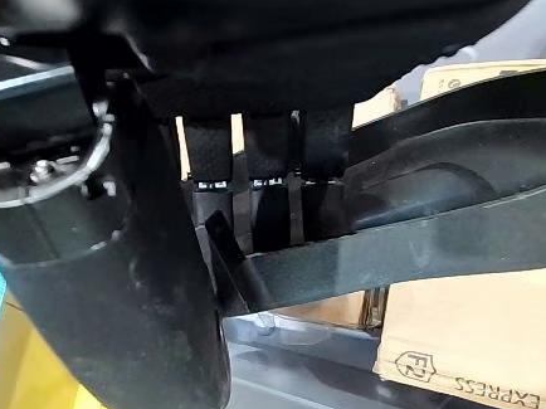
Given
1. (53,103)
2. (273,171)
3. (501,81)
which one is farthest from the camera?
(501,81)

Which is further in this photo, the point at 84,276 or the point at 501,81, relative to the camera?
the point at 501,81

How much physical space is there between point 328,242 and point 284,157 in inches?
1.09

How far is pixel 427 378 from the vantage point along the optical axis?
0.314 meters

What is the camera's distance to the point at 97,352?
0.213 ft

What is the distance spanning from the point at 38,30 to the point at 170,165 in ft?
0.092

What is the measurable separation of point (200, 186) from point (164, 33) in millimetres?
72

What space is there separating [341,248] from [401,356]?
265 millimetres

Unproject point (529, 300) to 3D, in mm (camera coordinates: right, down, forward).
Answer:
(190, 73, 304)

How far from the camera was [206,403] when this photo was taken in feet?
0.276

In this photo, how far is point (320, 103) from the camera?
81 mm

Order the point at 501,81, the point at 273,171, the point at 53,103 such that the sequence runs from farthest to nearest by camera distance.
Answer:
the point at 501,81, the point at 273,171, the point at 53,103

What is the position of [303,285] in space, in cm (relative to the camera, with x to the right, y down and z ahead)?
(0.8, 2.2, 10.3)

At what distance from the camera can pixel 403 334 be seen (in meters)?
0.330

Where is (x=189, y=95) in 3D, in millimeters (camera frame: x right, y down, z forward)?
(-15, -20, 70)

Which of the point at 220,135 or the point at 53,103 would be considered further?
the point at 220,135

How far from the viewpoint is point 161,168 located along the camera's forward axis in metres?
0.065

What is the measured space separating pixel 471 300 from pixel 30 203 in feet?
1.117

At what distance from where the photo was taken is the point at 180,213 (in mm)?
69

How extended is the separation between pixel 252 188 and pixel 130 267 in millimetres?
62

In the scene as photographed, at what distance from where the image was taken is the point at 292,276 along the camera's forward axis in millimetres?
102

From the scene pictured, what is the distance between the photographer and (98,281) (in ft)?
0.186
